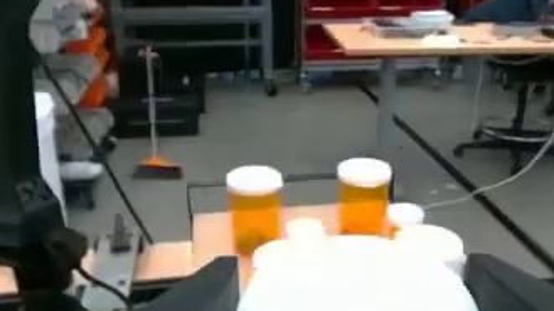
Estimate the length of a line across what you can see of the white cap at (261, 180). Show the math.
Physical span ≈ 4.5 cm
Edge pixels: (226, 180), (282, 180)
Apparent span = 282 - 226 = 56 px
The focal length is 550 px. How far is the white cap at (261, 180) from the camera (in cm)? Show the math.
Depth = focal length * physical span / apparent span = 550 * 4.5 / 56 = 44.2 cm
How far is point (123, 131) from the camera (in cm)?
339.4
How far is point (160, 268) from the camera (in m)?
0.668
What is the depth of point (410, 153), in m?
3.247
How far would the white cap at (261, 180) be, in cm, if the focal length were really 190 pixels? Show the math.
Depth = focal length * physical span / apparent span = 190 * 4.5 / 56 = 15.3 cm
